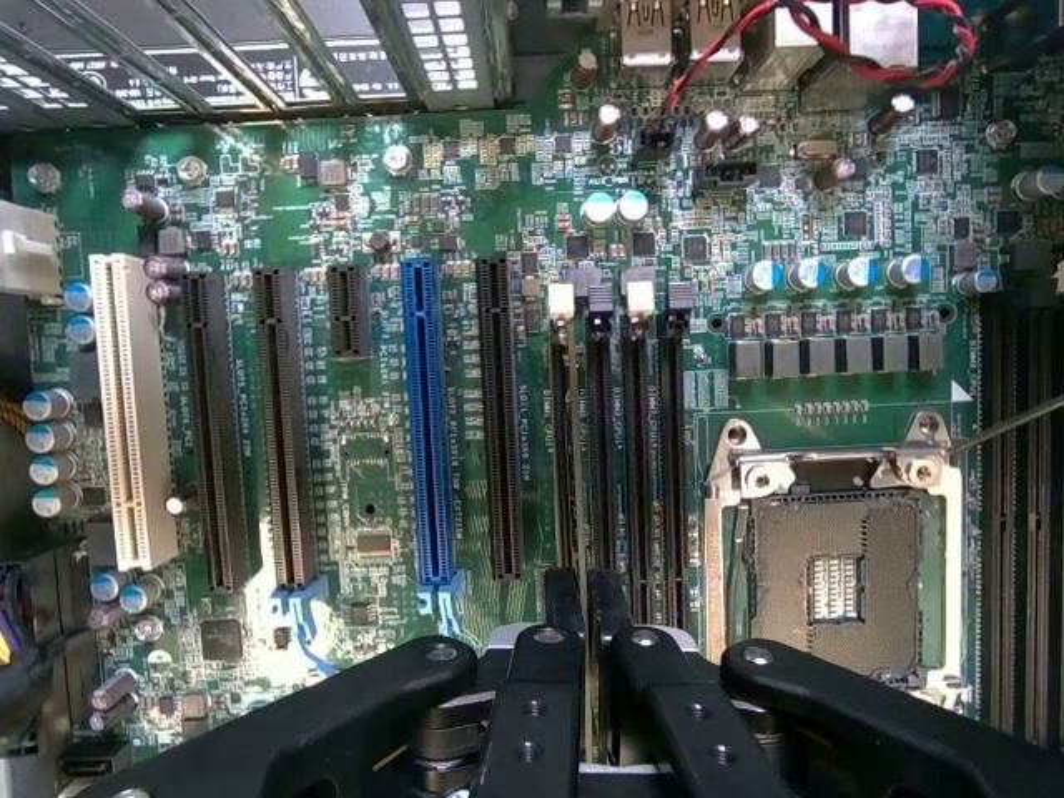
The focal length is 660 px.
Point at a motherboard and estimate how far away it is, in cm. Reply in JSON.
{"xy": [386, 366], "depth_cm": 19.0}
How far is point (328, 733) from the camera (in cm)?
8.2
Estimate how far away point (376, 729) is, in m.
0.089
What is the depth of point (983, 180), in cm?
18.6
